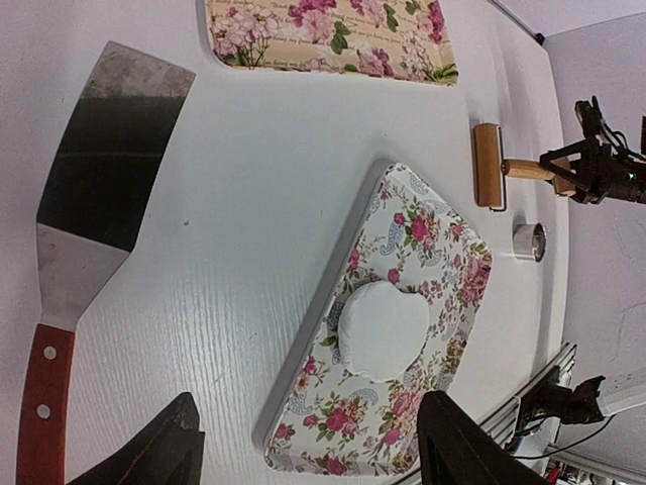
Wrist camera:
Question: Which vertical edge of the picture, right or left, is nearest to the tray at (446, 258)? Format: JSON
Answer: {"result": "right"}

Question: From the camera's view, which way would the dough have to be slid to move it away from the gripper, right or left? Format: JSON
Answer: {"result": "right"}

